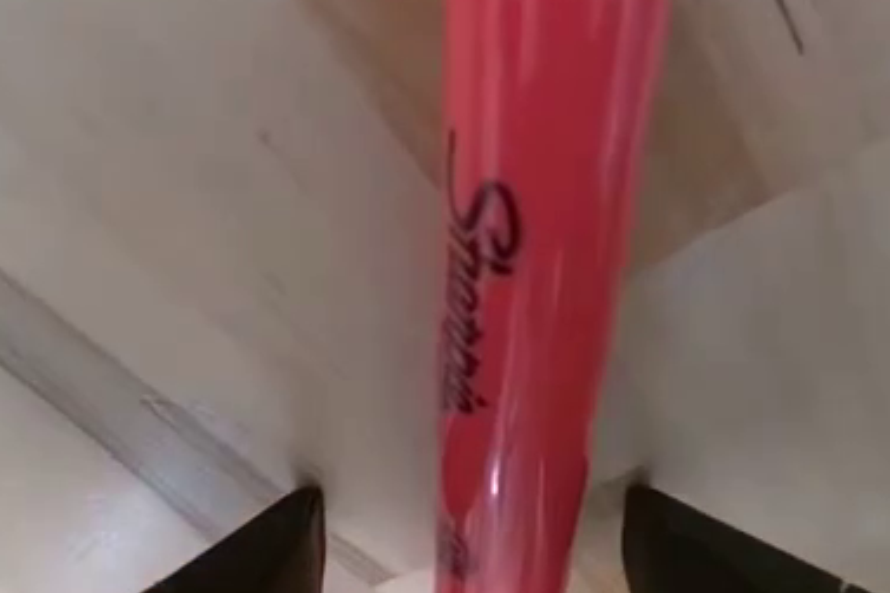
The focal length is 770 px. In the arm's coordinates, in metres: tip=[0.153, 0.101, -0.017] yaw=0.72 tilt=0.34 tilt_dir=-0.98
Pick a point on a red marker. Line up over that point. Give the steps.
Red marker: at (527, 320)
Where the gripper would land: (480, 530)
Error right in the image ≈ 0.002 m
Error up in the image ≈ 0.045 m
Image right, in the arm's axes = (cos(yaw), sin(yaw)) = (cos(0.72), sin(0.72)) = (0.752, 0.659)
Image up, in the arm's axes = (-sin(yaw), cos(yaw)) = (-0.659, 0.752)
Move = error right × image right + error up × image up = 0.002 × (0.752, 0.659) + 0.045 × (-0.659, 0.752) = (-0.028, 0.035) m
New position = tip + move = (0.153, 0.101) + (-0.028, 0.035) = (0.125, 0.136) m
Length of the move = √((-0.028)² + 0.035²) = 0.045 m
Lined up before the move (within 0.02 m)? 0.045 ≥ 0.02, so no
